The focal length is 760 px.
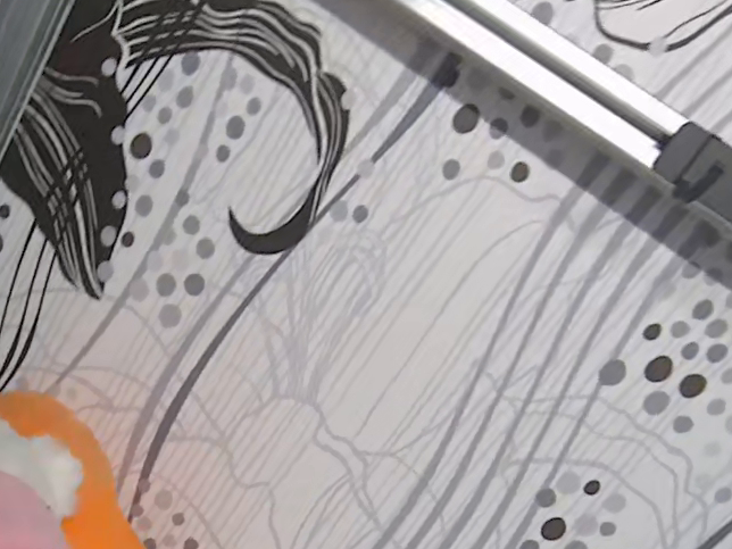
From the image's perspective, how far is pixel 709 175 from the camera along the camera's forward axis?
0.45 meters

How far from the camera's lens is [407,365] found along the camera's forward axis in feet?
1.77

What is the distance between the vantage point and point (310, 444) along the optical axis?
538 mm

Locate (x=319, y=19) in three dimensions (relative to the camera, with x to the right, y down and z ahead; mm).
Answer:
(-36, -144, 526)

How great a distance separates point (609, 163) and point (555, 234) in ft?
0.15

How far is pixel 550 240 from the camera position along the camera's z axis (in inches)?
21.25

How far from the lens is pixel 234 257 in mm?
529

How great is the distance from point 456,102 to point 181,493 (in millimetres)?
301

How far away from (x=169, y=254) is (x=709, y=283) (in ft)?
1.09

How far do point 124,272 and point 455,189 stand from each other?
22.1cm

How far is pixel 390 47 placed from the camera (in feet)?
1.74

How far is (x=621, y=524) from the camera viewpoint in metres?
0.55

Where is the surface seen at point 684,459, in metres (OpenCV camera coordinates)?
(0.194, 0.117, 0.551)

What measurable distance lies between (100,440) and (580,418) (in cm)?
32.4

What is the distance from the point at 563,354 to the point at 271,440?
19.3 centimetres

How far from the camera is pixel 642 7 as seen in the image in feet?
1.71

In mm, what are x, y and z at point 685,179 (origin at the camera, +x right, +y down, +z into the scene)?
(159, -40, 489)

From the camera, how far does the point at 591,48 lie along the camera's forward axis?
52.2cm
